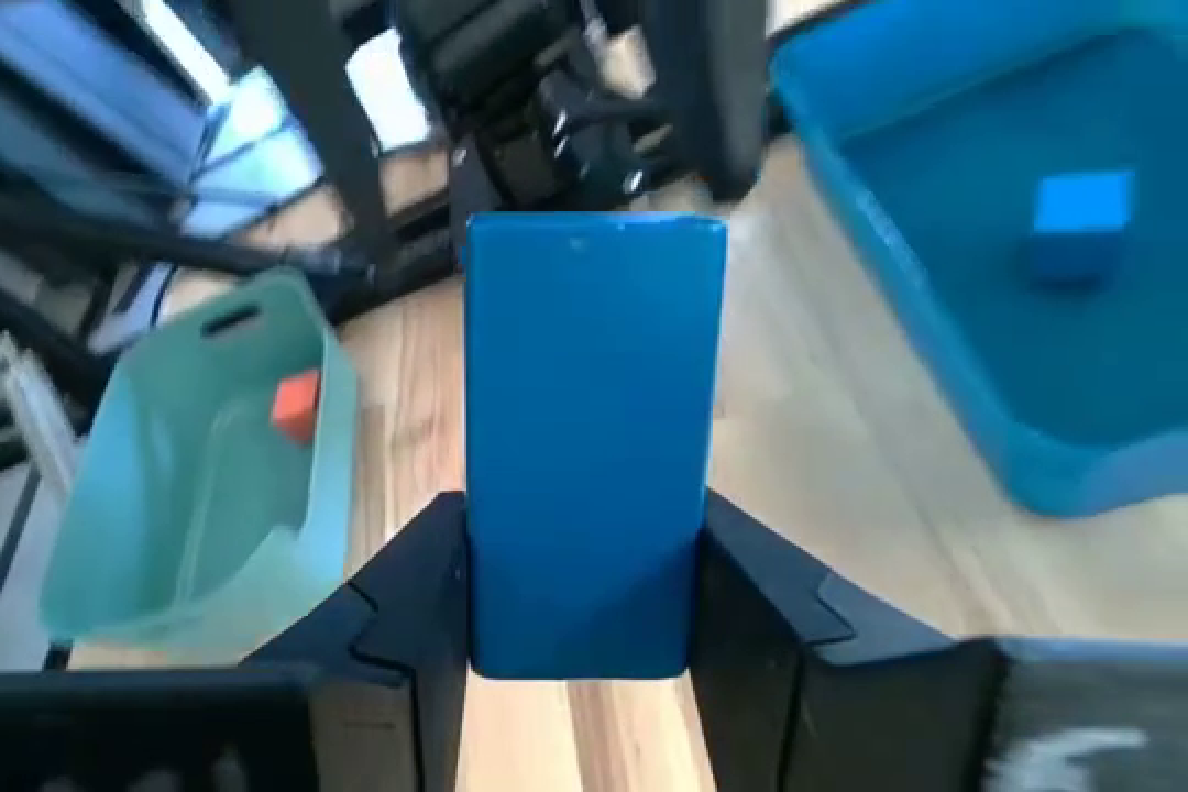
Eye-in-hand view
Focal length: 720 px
Check which of the blue block at (x=595, y=425) and the blue cube at (x=1083, y=207) is farther from the camera.
Answer: the blue cube
For a two-finger grasp, how wide is the blue block at (x=595, y=425)? Roughly is fine.
Answer: 1 in
Tell me the distance between the blue block at (x=595, y=425) and the blue cube at (x=1083, y=207). Roughly is fine.
Answer: 12 in
